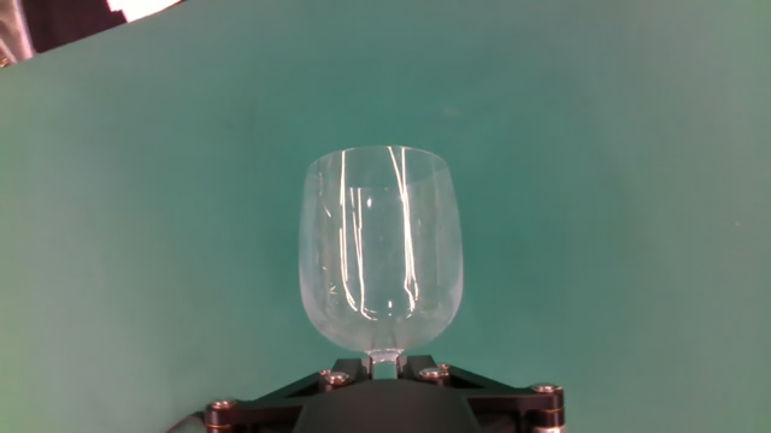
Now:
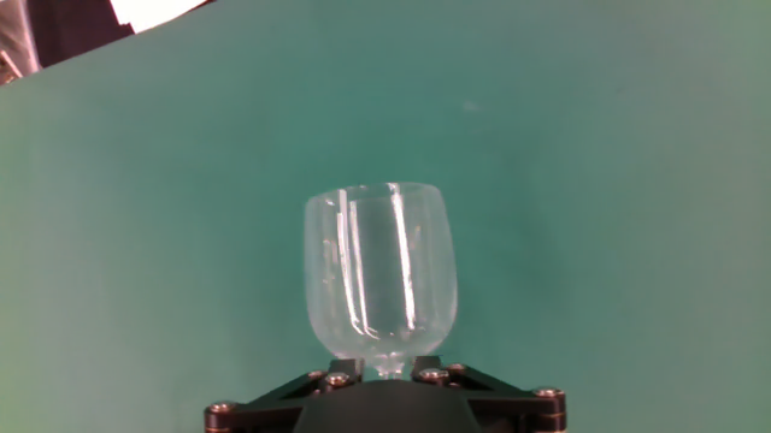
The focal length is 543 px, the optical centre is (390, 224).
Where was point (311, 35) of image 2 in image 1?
[303, 32]
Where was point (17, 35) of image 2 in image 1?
[8, 18]
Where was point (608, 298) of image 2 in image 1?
[567, 291]
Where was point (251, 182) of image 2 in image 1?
[246, 175]
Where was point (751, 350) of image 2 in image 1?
[685, 338]
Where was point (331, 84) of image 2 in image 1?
[322, 82]
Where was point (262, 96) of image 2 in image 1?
[255, 92]
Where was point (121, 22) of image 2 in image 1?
[112, 8]
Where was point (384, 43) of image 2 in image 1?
[373, 44]
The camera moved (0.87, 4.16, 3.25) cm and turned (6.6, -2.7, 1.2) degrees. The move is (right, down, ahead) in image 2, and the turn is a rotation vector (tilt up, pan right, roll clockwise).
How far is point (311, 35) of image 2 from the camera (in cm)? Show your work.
Same point in image 1: (303, 32)
Lens distortion: small
With the camera's turn undone = (303, 32) rotated by (-6.6, 2.7, -1.2) degrees = (328, 102)
Disparity in y = 102 - 35 = 67 px
Pixels from centre = 102 - 224 = -122 px
Depth = (focal length * move down - pixels from centre * move ahead) / disparity = (543 * 4.16 - (-122) * 3.25) / 67 = (2258.88 - (-396.5)) / 67 = 2655.38 / 67 = 39.6 cm
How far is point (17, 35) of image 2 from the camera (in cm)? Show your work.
Same point in image 1: (8, 18)
Lens distortion: small
With the camera's turn undone = (8, 18) rotated by (-6.6, 2.7, -1.2) degrees = (54, 99)
Disparity in y = 99 - 35 = 64 px
Pixels from centre = 99 - 224 = -125 px
Depth = (focal length * move down - pixels from centre * move ahead) / disparity = (543 * 4.16 - (-125) * 3.25) / 64 = (2258.88 - (-406.25)) / 64 = 2665.13 / 64 = 41.6 cm
